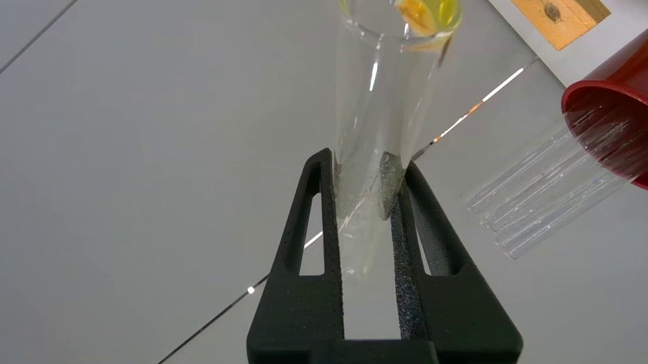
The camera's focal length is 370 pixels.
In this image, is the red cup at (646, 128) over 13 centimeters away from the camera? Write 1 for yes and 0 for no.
1

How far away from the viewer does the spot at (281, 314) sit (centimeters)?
About 7.4 centimeters.

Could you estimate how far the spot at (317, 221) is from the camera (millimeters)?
412 millimeters.

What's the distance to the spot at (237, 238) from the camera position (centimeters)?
That's 42.1 centimeters.

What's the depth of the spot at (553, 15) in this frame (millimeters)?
Estimated at 184 millimeters.

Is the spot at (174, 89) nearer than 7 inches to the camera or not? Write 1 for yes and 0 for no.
0

